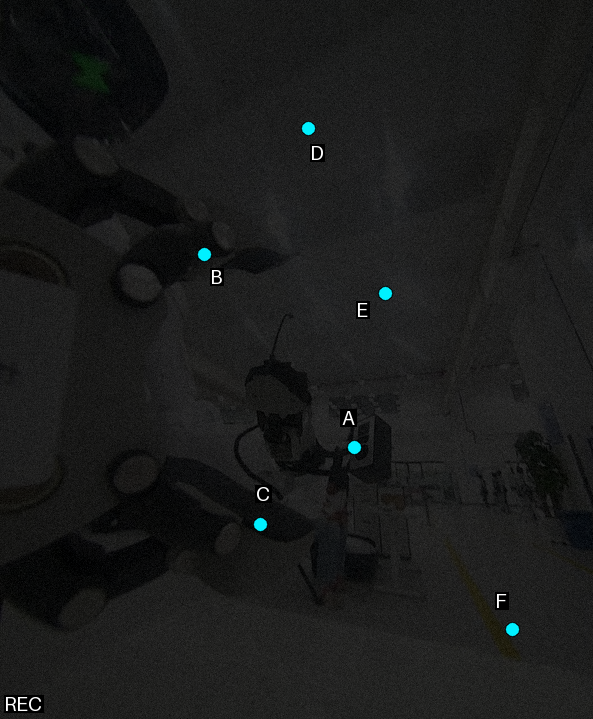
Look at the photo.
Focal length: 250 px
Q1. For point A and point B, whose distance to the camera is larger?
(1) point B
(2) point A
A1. (2) point A

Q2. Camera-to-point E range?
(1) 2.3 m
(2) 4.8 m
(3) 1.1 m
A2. (2) 4.8 m

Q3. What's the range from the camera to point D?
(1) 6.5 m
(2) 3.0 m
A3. (2) 3.0 m

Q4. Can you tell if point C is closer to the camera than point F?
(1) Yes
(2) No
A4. (1) Yes

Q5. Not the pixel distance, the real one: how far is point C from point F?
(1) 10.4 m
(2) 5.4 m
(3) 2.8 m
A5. (3) 2.8 m

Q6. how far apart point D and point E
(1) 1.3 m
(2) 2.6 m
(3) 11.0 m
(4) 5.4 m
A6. (2) 2.6 m

